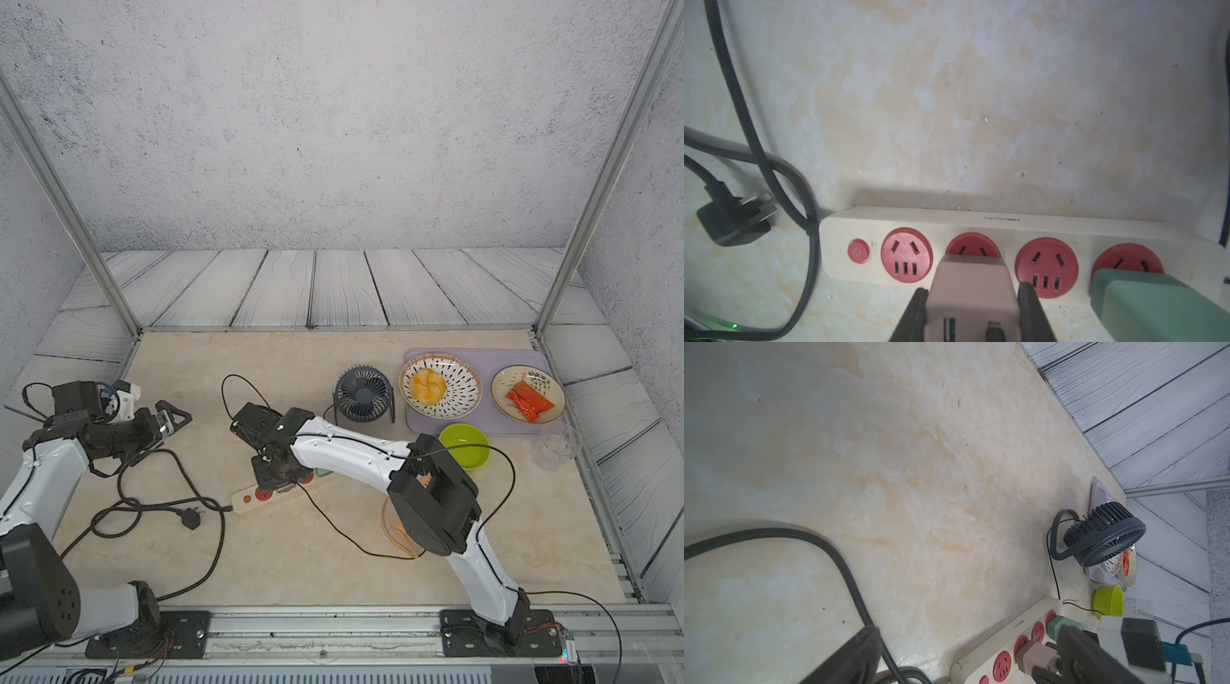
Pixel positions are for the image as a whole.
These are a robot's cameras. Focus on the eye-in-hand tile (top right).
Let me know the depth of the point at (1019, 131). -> 13.2 cm
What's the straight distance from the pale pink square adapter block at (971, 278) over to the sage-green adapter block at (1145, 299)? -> 8.1 cm
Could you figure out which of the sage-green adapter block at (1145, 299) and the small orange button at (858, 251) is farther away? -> the small orange button
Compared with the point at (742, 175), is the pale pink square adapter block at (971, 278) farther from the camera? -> no
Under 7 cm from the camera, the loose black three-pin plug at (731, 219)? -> no
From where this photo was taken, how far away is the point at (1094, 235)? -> 10.9 cm
